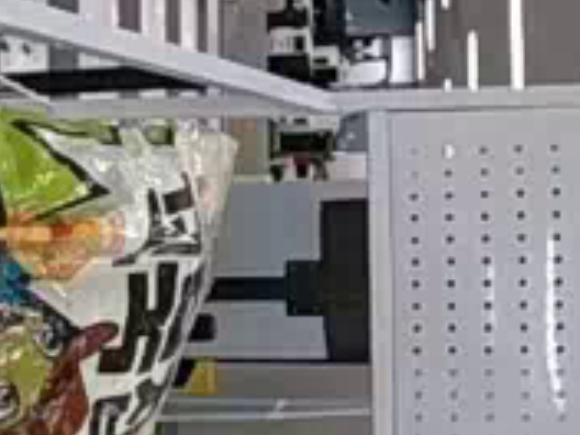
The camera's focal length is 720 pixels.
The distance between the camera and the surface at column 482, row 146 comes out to 53.2 cm.
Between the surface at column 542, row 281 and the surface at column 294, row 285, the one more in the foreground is the surface at column 542, row 281.
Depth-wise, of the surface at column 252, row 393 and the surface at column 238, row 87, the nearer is the surface at column 238, row 87.
